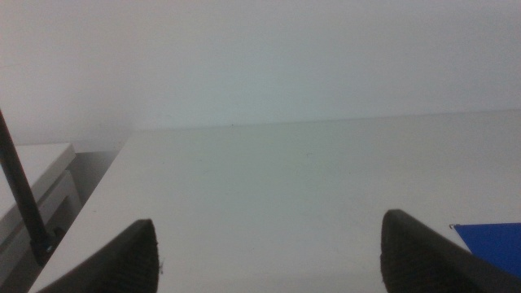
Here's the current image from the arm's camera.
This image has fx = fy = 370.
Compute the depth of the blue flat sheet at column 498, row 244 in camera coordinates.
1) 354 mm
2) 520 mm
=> 1
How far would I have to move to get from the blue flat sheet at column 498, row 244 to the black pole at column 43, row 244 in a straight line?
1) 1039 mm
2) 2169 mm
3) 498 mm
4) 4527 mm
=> 3
